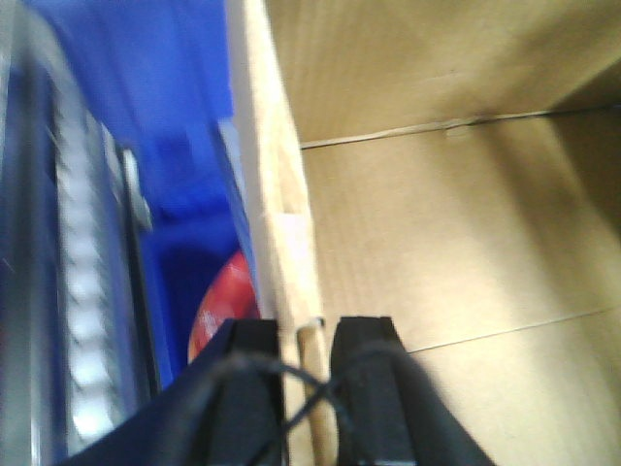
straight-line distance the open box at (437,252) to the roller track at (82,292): 288 mm
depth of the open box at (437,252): 317 mm
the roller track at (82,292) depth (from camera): 404 mm
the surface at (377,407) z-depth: 78 mm
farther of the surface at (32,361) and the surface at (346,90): the surface at (32,361)
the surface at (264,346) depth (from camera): 97 mm
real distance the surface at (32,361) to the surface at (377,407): 338 mm
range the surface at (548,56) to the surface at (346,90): 131 mm
